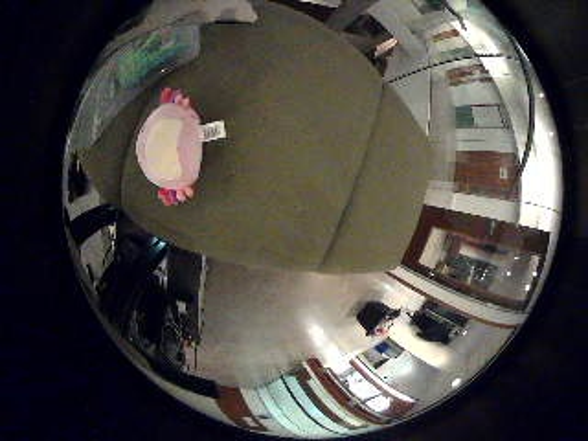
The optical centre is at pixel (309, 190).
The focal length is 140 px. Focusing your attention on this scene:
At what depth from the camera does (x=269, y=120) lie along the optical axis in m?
0.252

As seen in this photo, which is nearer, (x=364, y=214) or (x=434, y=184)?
(x=364, y=214)

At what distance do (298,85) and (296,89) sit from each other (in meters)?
0.012

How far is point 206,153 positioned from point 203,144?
18 millimetres

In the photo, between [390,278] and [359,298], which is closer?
[359,298]

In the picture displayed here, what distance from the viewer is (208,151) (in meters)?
0.207

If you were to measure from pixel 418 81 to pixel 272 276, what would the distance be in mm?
4151

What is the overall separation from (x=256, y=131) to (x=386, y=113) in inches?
17.04

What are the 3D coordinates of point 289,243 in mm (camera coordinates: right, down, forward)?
(-52, 132, 308)

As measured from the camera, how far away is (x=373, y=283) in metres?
1.278

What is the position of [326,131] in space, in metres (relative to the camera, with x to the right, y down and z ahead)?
(0.035, -0.133, 0.312)

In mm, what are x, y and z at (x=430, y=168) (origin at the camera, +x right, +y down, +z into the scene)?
(693, -110, 632)

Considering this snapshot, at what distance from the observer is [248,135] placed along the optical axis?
23.8cm

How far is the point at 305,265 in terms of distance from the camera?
0.339 m

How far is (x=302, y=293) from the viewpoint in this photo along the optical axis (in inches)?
34.51

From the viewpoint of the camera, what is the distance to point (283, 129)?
26.8 cm

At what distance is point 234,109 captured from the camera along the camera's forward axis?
0.714ft

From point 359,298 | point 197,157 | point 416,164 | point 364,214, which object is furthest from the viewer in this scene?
point 359,298

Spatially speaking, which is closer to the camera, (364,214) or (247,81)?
(247,81)

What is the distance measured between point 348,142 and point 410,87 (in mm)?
3477

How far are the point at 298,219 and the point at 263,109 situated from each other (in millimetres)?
247

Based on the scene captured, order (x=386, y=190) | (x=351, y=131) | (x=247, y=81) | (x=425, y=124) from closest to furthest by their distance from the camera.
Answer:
(x=247, y=81) → (x=351, y=131) → (x=386, y=190) → (x=425, y=124)

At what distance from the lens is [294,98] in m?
0.268
